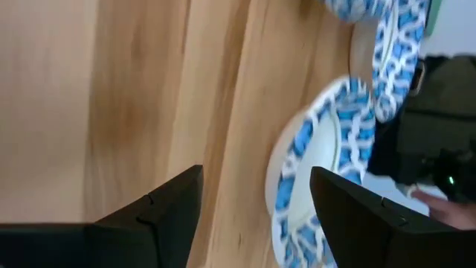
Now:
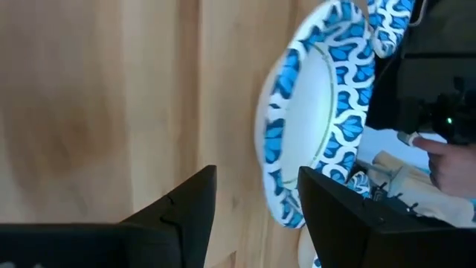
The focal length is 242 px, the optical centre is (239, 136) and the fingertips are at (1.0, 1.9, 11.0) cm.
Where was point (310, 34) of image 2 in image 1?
[324, 107]
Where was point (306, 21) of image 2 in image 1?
[322, 95]
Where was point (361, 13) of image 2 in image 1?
[366, 88]
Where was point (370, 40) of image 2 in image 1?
[372, 109]
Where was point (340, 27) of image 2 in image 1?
[348, 100]
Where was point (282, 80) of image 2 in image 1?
[298, 142]
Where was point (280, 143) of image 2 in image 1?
[289, 195]
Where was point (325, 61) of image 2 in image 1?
[333, 124]
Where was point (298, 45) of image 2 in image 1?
[313, 114]
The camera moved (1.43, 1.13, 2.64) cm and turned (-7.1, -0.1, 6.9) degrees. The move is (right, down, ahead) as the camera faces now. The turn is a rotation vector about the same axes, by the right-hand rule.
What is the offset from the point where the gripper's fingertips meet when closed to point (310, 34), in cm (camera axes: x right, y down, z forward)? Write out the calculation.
Match in image 1: (324, 107)
Lens distortion: small
With the camera's turn undone = (324, 107) rotated by (7.1, 0.1, -6.9) degrees = (321, 66)
Parallax in y = 66 - 34 = 32 px
Pixels from centre = 66 - 136 = -70 px
Depth = (focal length · move down - pixels from centre · move ahead) / parallax = (242 · 1.13 - (-70) · 2.64) / 32 = (273.46 - (-184.8)) / 32 = 458.26 / 32 = 14.3 cm
Right of the camera = (x - centre x) · depth / focal length = (310 - 239) · 14.3 / 242 = 4.2 cm
Down from the camera = (y - centre y) · depth / focal length = (34 - 136) · 14.3 / 242 = -6.0 cm
From the fingertips = (right, down, depth) - fingertips = (4.2, -6.0, 14.3) - (1.0, 1.9, 11.0) = (3.2, -7.9, 3.3) cm
Would the fingertips close on that exact spot? no
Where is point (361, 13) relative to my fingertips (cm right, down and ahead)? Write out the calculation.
Match in image 1: (366, 88)
Lens distortion: small
With the camera's turn undone = (366, 88) rotated by (7.1, 0.1, -6.9) degrees = (363, 40)
Parallax in y = 40 - 13 = 27 px
Pixels from centre = 40 - 136 = -96 px
Depth = (focal length · move down - pixels from centre · move ahead) / parallax = (242 · 1.13 - (-96) · 2.64) / 27 = (273.46 - (-253.44)) / 27 = 526.9 / 27 = 19.5 cm
Right of the camera = (x - centre x) · depth / focal length = (361 - 239) · 19.5 / 242 = 9.8 cm
Down from the camera = (y - centre y) · depth / focal length = (13 - 136) · 19.5 / 242 = -9.9 cm
From the fingertips = (right, down, depth) - fingertips = (9.8, -9.9, 19.5) - (1.0, 1.9, 11.0) = (8.8, -11.8, 8.5) cm
Would the fingertips close on that exact spot? no
